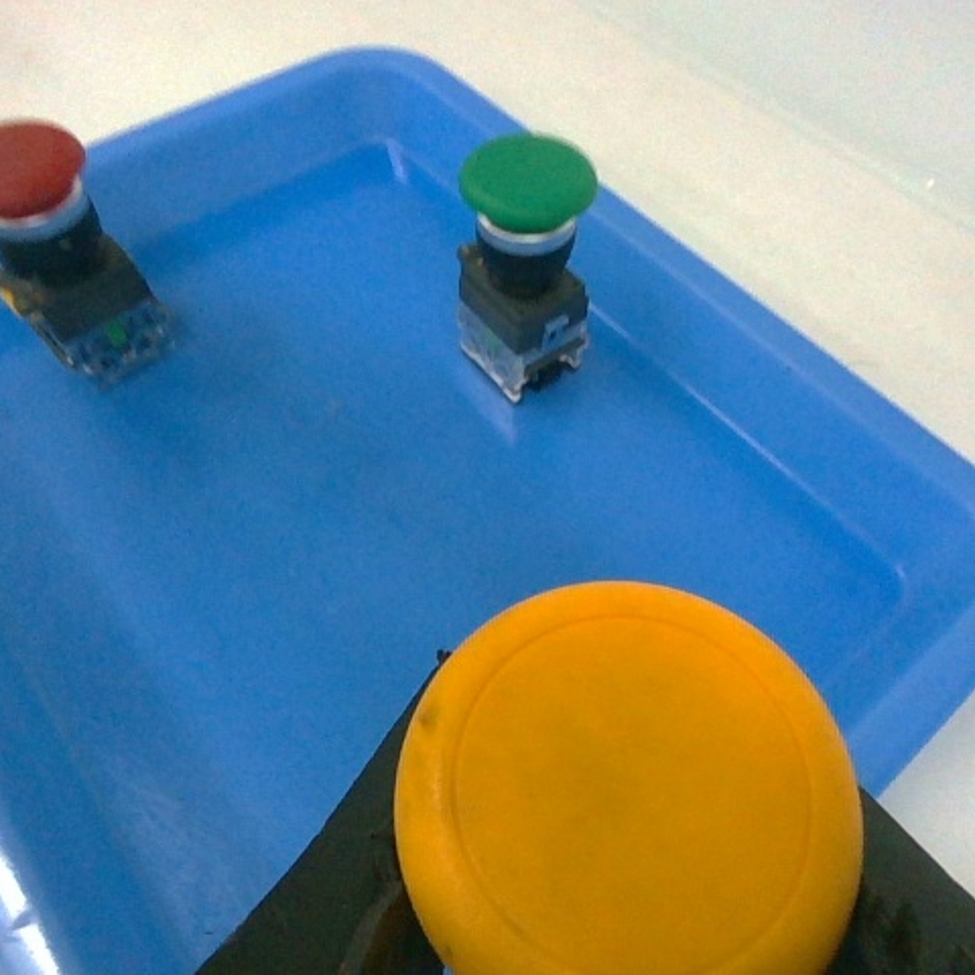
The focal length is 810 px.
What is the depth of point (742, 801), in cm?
6.6
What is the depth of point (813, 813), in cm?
6.6
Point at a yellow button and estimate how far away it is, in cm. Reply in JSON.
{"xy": [628, 801], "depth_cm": 6.5}
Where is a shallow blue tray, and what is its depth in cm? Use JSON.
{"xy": [149, 608], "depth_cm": 22.7}
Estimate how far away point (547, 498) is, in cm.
25.1
